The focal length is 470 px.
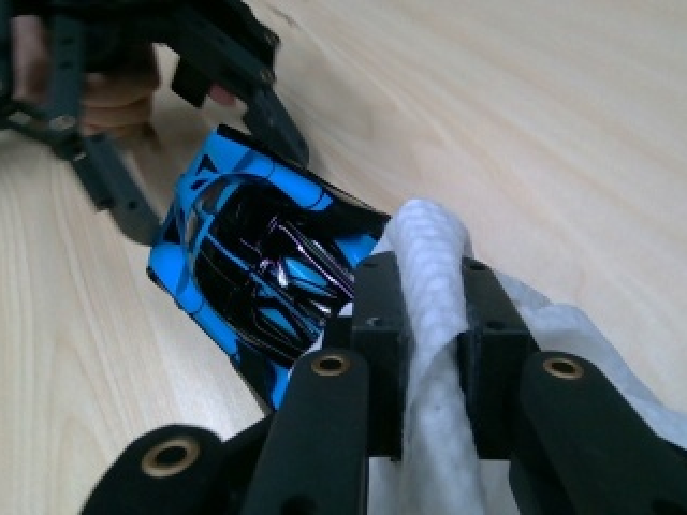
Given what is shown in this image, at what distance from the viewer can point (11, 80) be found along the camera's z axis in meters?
0.166

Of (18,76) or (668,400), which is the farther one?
(18,76)

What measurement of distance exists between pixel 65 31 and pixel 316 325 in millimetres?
147

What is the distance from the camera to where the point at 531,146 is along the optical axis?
0.203m

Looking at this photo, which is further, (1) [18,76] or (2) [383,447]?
(1) [18,76]

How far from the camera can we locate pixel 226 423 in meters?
0.162

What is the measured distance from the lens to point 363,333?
0.073 metres

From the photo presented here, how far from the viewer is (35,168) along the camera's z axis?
294mm

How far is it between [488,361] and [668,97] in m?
0.200

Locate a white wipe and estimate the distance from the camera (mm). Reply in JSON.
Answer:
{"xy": [434, 280], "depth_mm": 91}

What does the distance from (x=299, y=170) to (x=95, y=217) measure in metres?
0.142

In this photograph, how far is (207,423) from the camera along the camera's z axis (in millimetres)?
164

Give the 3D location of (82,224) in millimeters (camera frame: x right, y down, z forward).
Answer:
(-135, -17, 249)

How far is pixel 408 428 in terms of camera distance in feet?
0.249

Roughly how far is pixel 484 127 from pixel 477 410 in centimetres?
17.5

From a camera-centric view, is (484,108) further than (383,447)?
Yes

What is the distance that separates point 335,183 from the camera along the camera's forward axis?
8.69 inches

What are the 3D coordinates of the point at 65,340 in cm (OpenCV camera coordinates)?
(-11.7, 3.5, 20.4)
